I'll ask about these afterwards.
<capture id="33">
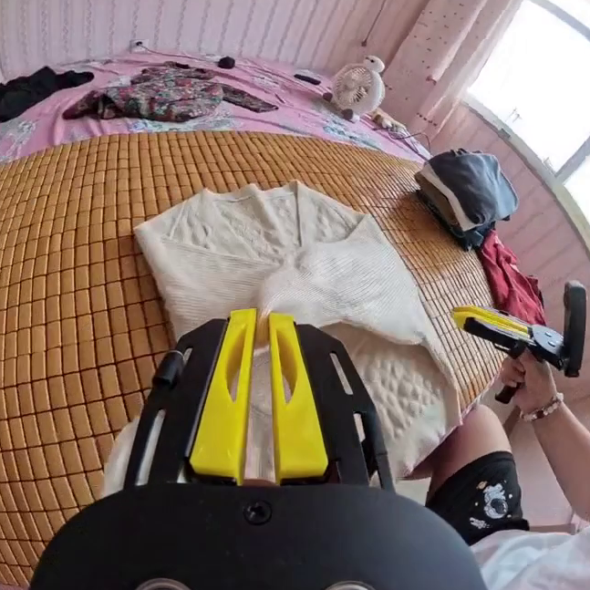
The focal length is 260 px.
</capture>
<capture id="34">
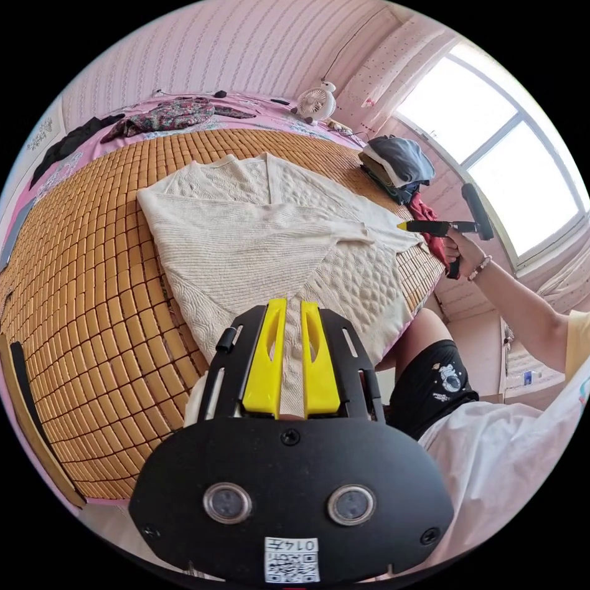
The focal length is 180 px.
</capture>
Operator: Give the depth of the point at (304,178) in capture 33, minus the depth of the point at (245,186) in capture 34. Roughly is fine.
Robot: 23 centimeters
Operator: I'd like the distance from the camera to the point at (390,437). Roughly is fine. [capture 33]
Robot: around 30 centimeters
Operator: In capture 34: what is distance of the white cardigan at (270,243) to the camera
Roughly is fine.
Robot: around 27 centimeters
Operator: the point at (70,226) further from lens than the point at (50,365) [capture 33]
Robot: yes
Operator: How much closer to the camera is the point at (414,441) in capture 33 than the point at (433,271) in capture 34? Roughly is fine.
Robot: 18 centimeters
